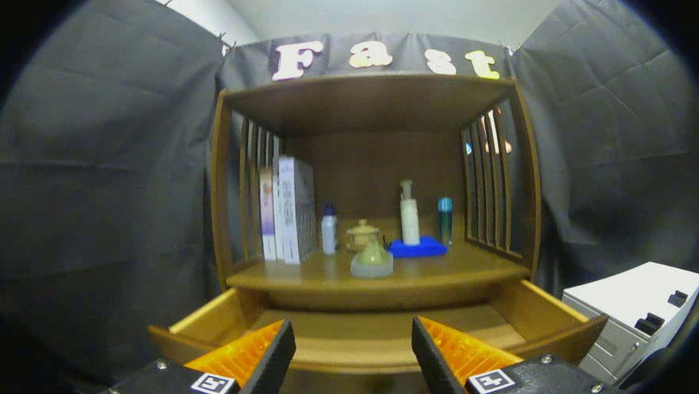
Prompt: I'd like the distance from the camera to the drawer at (382, 340). No need to be exact.
Response: 0.35 m from the camera.

Prompt: depth of the green pot at (372, 261)
No need to be exact.
Response: Roughly 0.41 m.

Prompt: Estimate how far the drawer at (382, 340) lies from the cabinet at (375, 181) in the physical scene. No need to be exact.
Response: Somewhere around 0.47 m.

Prompt: What's the range from the camera to the cabinet at (375, 181)? No need to be exact.
Response: Roughly 0.70 m from the viewpoint.

Prompt: I'd like the distance from the camera to the spot at (499, 359). No need to be exact.
Response: Maybe 0.07 m.

Prompt: depth check: the spot at (435, 59) vs the spot at (361, 205), which is farther
Response: The spot at (435, 59) is further away.

Prompt: Work out how far the green pot at (372, 261) is from the spot at (361, 205). No need to be exact.
Response: The distance is about 0.30 m.

Prompt: Do you think the spot at (352, 165) or the spot at (348, 35) is closer to the camera?
Response: It's the spot at (352, 165).

